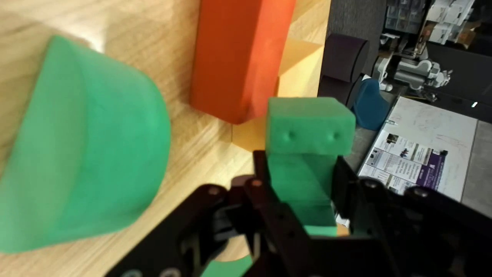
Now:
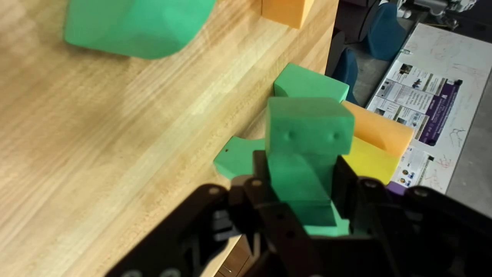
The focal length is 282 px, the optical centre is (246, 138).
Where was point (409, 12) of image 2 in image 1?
[390, 86]
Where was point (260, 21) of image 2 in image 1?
[230, 148]
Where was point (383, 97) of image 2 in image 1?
[373, 165]
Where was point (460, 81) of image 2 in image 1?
[446, 152]
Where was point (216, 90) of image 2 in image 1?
hidden
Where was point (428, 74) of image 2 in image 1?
[414, 144]
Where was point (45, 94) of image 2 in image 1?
out of view
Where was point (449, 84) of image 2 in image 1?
[435, 154]
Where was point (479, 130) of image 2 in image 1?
[471, 201]
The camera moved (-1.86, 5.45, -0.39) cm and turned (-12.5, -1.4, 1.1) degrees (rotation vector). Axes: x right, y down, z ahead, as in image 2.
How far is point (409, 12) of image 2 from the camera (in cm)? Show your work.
In image 1: (390, 86)
Lens distortion: small
Corrected for the turn = (390, 86) rotated by (12.5, 1.4, -1.1) degrees = (408, 14)
Disparity in y = 14 - 12 = 2 px, too small to triangulate
Depth by eye: about 481.3 cm
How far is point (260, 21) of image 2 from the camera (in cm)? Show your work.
In image 1: (230, 148)
Lens distortion: small
Corrected for the turn = (230, 148) rotated by (12.5, 1.4, -1.1) degrees = (236, 86)
Disparity in y = 86 - 21 = 65 px
Pixels from centre = 86 - 138 = -52 px
Depth = (focal length * move down - pixels from centre * move ahead) / disparity = (282 * 5.45 - (-52) * (-0.39)) / 65 = (1536.9 - 20.28) / 65 = 1516.62 / 65 = 23.3 cm
